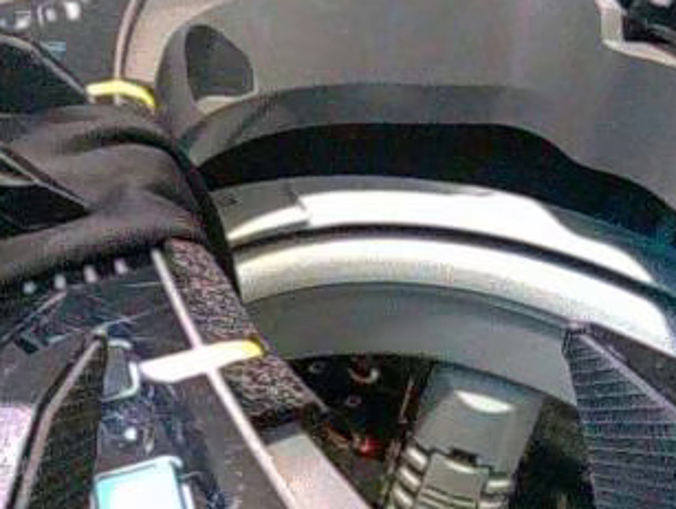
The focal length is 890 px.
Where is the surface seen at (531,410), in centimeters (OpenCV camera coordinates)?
(12.0, 9.8, 57.7)

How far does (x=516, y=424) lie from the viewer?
22.74 inches

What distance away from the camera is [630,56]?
1.539 feet

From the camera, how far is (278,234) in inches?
18.90

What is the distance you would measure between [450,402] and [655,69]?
9.19 inches

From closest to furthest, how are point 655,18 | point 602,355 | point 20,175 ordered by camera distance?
point 602,355 < point 20,175 < point 655,18

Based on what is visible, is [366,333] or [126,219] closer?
[126,219]

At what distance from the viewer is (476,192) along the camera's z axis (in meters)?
0.52

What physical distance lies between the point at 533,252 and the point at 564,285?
2.5 centimetres

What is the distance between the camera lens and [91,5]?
0.41 m

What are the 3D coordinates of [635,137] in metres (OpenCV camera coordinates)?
(0.154, -0.061, 0.481)

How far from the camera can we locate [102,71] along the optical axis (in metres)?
0.34

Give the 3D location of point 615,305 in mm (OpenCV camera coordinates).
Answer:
(150, 27, 506)

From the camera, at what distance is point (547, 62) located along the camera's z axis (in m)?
0.50

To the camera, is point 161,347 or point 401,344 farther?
point 401,344

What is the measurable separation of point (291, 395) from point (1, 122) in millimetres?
131

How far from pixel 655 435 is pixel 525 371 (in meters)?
0.47

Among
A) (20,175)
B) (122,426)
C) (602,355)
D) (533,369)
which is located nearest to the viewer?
(602,355)

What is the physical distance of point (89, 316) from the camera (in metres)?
0.21

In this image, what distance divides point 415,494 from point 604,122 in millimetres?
281

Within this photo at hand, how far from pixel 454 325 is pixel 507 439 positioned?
0.10 meters

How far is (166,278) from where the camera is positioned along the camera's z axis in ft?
0.72
